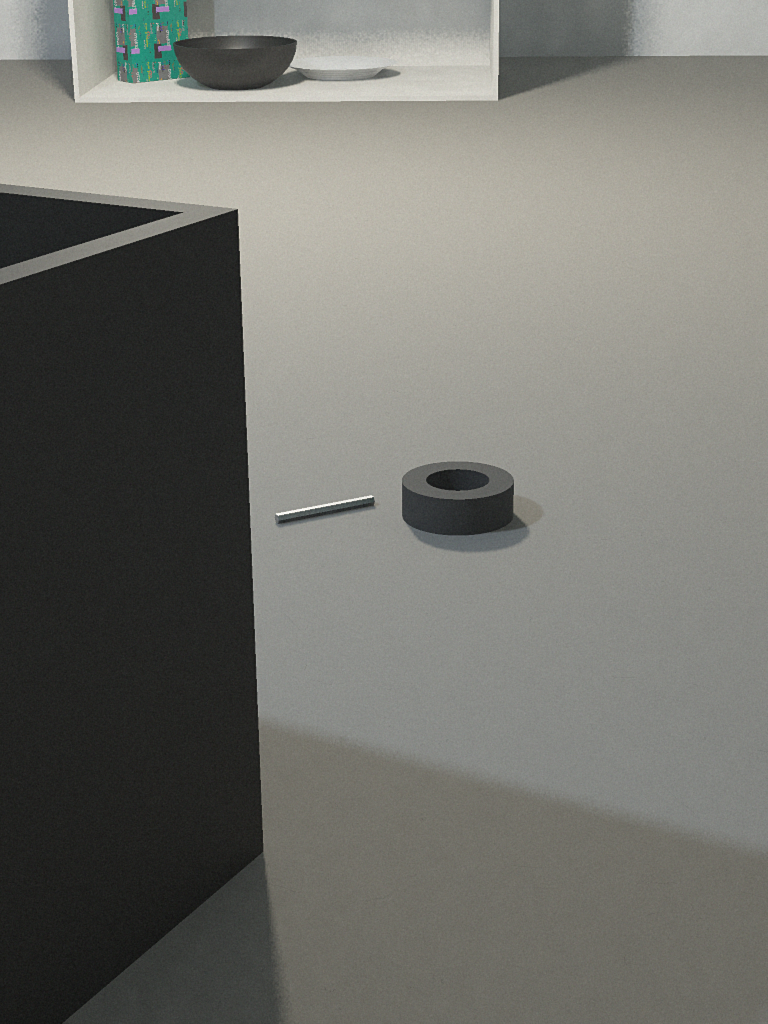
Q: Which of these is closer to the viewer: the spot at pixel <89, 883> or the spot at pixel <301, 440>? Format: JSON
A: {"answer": "spot at pixel <89, 883>"}
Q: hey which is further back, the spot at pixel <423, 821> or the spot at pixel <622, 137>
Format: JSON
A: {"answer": "spot at pixel <622, 137>"}
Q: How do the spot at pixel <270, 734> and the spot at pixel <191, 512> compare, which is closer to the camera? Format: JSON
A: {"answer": "spot at pixel <191, 512>"}
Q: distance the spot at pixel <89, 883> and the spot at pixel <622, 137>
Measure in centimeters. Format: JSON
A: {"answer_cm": 161.0}
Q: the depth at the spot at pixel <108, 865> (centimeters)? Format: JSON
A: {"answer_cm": 53.2}
